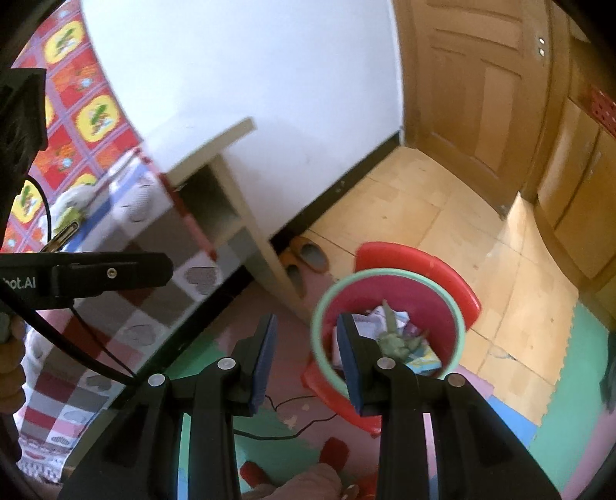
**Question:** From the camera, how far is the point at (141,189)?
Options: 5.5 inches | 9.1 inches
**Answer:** 9.1 inches

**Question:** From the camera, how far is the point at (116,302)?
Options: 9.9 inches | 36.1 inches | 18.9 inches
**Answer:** 9.9 inches

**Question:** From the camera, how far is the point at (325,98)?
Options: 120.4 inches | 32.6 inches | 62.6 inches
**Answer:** 32.6 inches

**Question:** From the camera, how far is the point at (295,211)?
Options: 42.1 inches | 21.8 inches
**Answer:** 42.1 inches

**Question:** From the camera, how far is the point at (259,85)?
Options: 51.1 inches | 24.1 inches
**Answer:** 24.1 inches

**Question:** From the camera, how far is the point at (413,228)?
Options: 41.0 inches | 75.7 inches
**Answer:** 41.0 inches

